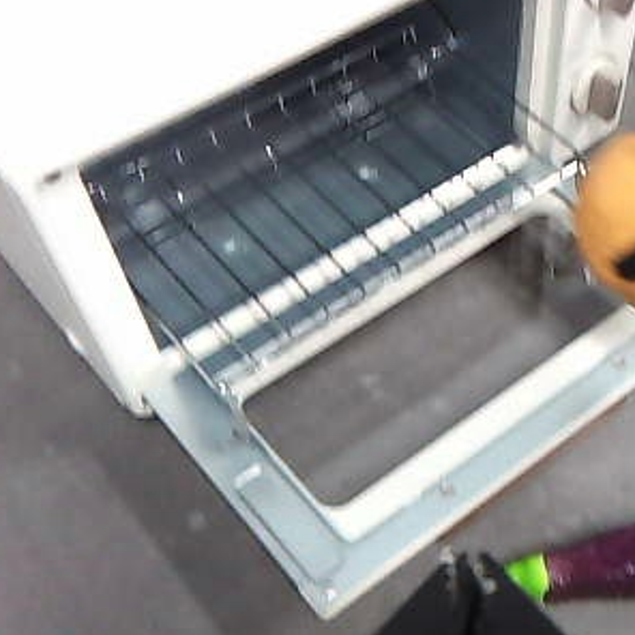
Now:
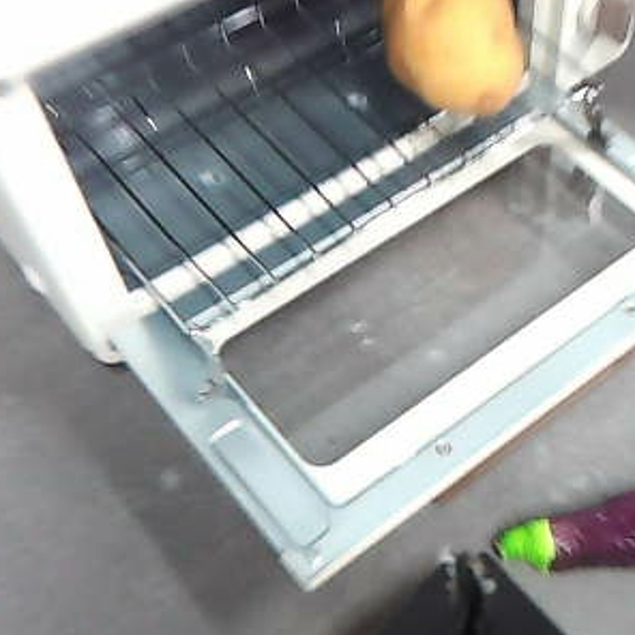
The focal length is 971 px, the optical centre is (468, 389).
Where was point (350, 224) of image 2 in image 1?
[362, 287]
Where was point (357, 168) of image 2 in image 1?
[366, 236]
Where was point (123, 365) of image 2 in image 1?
[154, 418]
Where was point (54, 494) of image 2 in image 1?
[90, 535]
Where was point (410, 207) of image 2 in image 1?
[417, 271]
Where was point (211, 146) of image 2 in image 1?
[234, 218]
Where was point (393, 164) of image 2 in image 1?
[400, 233]
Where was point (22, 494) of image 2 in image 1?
[61, 535]
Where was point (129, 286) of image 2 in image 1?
[161, 345]
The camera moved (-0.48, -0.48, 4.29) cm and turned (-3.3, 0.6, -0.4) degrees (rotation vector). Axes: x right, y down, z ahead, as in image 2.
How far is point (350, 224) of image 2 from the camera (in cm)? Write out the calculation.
In image 1: (362, 287)
Lens distortion: small
Without the rotation = (362, 287) rotated by (3.3, -0.6, 0.4) degrees = (352, 229)
Parallax in y = 229 − 224 = 5 px, too small to triangulate
Depth by eye ≈ 50.0 cm
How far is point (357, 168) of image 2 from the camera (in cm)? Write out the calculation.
In image 1: (366, 236)
Lens distortion: small
Without the rotation = (366, 236) rotated by (3.3, -0.6, 0.4) degrees = (356, 177)
Parallax in y = 177 − 168 = 9 px, too small to triangulate
Depth by eye ≈ 50.7 cm
